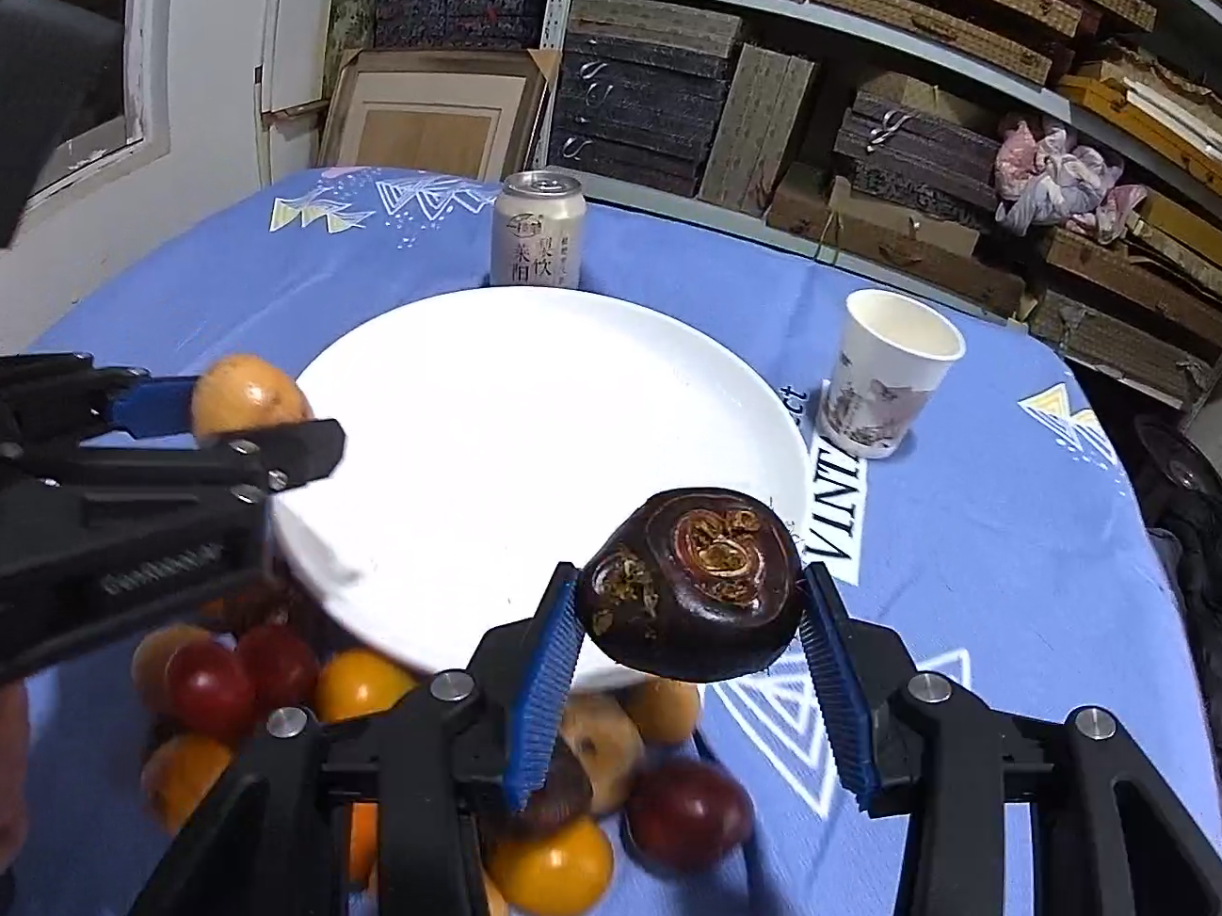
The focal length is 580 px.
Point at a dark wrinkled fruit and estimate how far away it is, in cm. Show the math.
Location: (692, 588)
Endpoints: (577, 585), (802, 585)
Apparent size = 802 - 577 = 225 px
True size ~ 4.4 cm
Distance = focal length * true size / apparent size = 580 * 4.4 / 225 = 11.3 cm
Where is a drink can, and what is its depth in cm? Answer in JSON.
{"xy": [540, 206], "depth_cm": 34.3}
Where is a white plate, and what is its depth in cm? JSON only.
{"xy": [509, 423], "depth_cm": 29.5}
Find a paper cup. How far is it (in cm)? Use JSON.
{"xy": [902, 372], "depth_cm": 29.6}
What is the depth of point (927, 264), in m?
1.20
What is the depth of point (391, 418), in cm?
27.3
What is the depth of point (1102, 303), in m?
1.06
